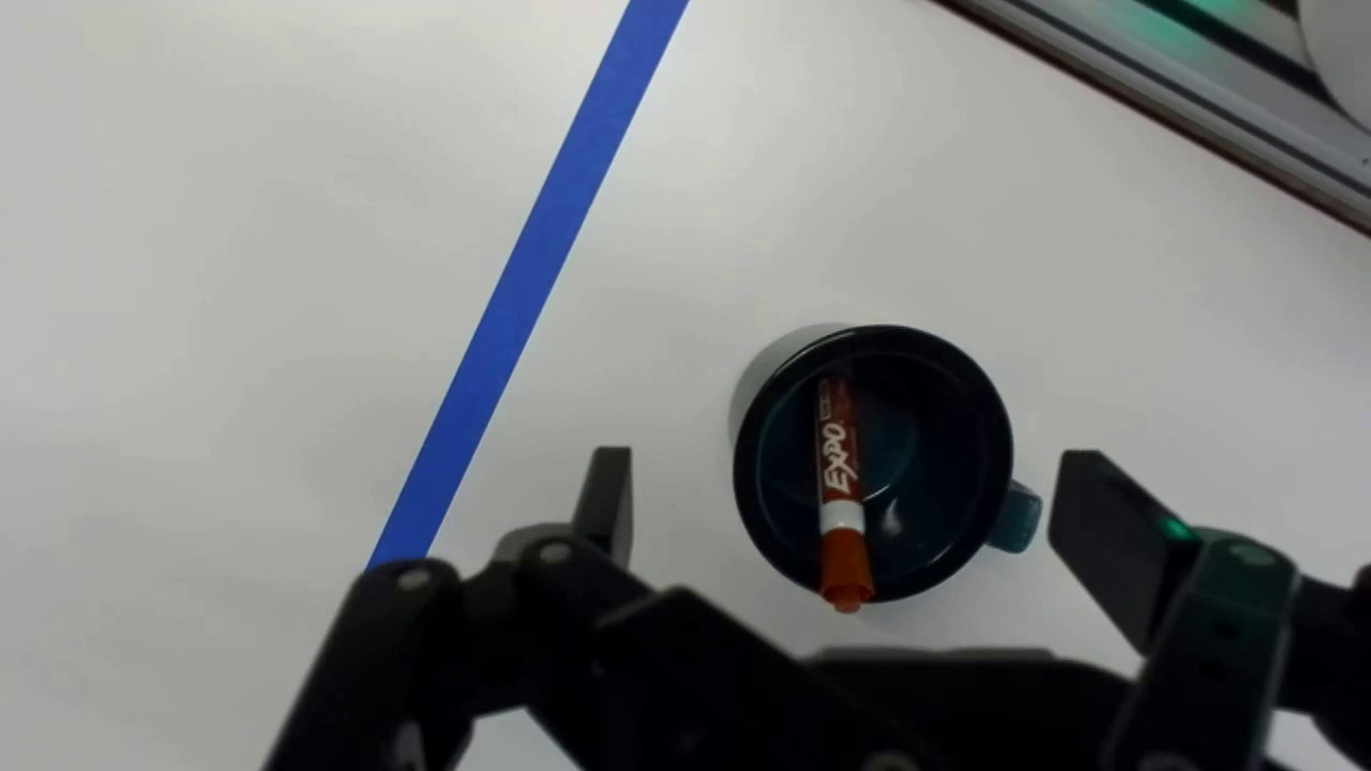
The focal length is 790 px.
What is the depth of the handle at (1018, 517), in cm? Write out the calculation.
Physical size ≈ 2.6 cm
Opposite edges: (1005, 551), (1030, 490)
Apparent size = √((1030 − 1005)² + (551 − 490)²) = 66 px
Depth = focal length × physical size / apparent size = 790 × 2.6 / 66 = 31.1 cm
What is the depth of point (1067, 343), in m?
0.37
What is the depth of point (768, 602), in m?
0.39
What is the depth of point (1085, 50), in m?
0.34
